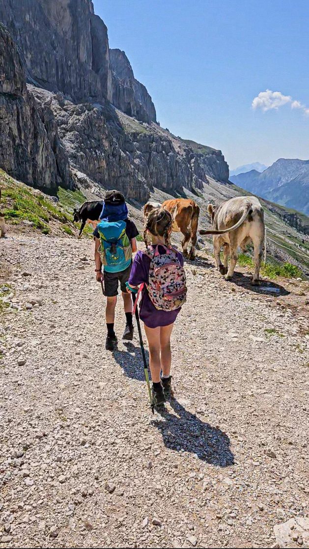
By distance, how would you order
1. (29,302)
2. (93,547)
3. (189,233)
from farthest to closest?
(189,233) → (29,302) → (93,547)

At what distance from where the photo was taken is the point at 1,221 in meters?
14.7

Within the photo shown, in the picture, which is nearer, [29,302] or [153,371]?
[153,371]

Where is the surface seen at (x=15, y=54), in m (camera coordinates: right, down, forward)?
(-30.72, -48.68, 75.50)

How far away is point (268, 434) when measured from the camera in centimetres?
500

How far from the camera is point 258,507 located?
383 centimetres

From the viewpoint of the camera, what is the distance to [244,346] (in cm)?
759

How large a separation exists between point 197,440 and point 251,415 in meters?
1.10

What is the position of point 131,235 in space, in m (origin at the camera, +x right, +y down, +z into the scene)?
(-0.45, -0.77, 6.75)

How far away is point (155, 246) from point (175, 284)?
61cm

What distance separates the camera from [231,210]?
12.0 metres

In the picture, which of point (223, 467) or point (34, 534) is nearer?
point (34, 534)

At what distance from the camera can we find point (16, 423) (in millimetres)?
4980

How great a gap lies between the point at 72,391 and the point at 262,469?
10.3ft

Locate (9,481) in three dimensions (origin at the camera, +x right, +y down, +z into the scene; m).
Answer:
(-1.74, 2.47, 4.08)

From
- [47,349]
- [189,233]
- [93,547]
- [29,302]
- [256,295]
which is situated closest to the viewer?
[93,547]

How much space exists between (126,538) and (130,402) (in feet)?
7.16

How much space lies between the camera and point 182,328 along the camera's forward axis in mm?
8414

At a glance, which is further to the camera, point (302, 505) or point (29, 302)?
point (29, 302)

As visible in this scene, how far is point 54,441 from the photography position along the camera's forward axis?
468 cm

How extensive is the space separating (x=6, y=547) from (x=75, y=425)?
1707 millimetres

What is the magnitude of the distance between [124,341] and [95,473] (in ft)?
11.5

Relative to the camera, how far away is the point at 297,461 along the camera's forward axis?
4.55 metres
